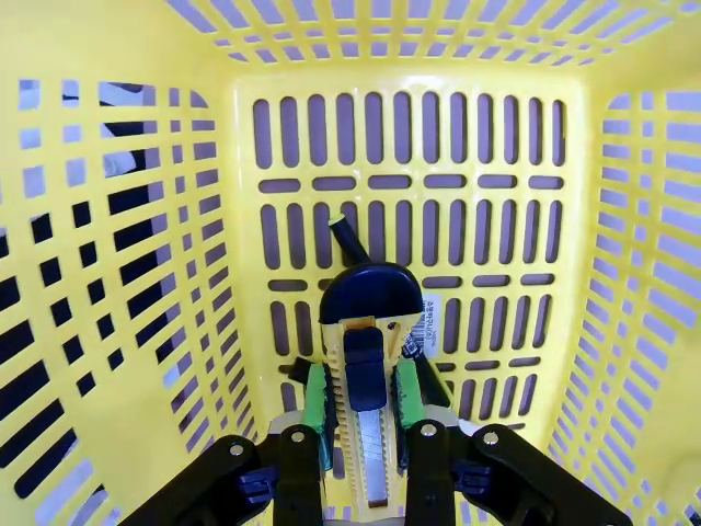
> So which is further, the basket seen at (131, 459) or point (391, 55)?
point (391, 55)
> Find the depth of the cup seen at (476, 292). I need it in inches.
no cup in view
> Point to the ribbed yellow utility knife, then give the depth in inches.
(368, 372), 5.4 inches
> What's the distance to point (429, 418) from the camera position? I need it in inches.
roughly 4.4 inches
